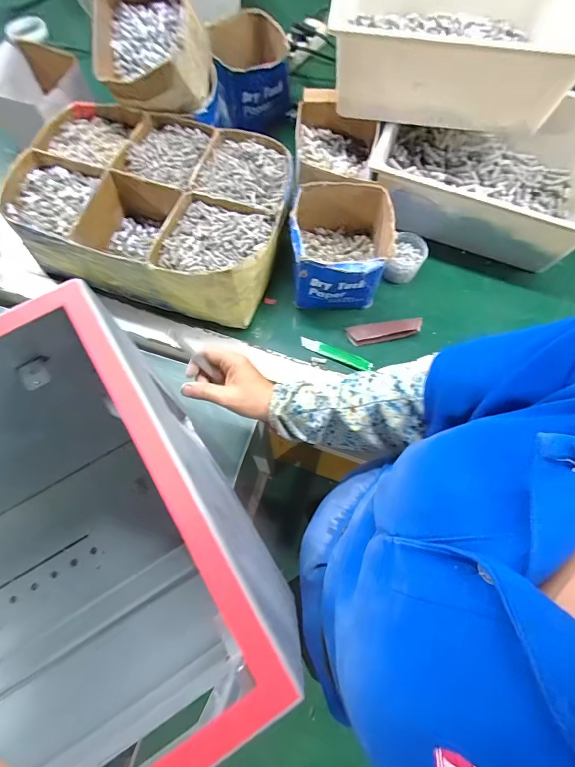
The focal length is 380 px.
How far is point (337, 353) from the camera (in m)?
0.59
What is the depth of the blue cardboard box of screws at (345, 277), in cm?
58.3
